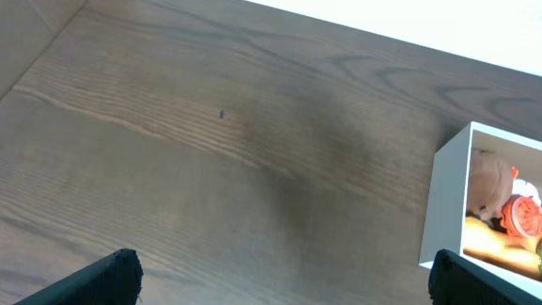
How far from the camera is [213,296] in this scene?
39.9 cm

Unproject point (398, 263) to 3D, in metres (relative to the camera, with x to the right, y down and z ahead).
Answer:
(0.179, 0.155, 0.418)

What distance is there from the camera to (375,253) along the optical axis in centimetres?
42.4

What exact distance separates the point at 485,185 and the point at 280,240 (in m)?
0.280

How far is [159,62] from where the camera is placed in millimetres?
568

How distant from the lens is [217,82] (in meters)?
0.549

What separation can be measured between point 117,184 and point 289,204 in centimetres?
26.1

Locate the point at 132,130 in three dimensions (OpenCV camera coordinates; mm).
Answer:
(-226, -36, 505)

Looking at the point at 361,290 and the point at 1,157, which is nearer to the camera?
the point at 361,290

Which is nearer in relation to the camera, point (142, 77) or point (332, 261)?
point (332, 261)

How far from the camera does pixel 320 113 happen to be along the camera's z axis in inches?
20.62

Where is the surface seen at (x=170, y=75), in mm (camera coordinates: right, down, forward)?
(-180, -137, 555)

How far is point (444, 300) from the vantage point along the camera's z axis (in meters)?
0.082

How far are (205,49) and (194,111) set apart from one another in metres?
0.139

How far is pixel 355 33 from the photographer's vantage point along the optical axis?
60.6 centimetres

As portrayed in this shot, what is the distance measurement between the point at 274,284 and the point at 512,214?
12.66 inches

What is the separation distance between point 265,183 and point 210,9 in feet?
1.279

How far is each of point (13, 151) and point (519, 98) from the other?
2.852ft

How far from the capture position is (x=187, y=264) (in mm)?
416

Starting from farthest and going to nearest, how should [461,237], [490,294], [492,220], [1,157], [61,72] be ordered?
1. [61,72]
2. [1,157]
3. [492,220]
4. [461,237]
5. [490,294]

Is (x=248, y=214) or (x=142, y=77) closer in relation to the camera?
(x=248, y=214)

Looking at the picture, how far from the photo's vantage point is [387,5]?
0.550 m

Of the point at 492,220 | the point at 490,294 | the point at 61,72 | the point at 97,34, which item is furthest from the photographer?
the point at 97,34
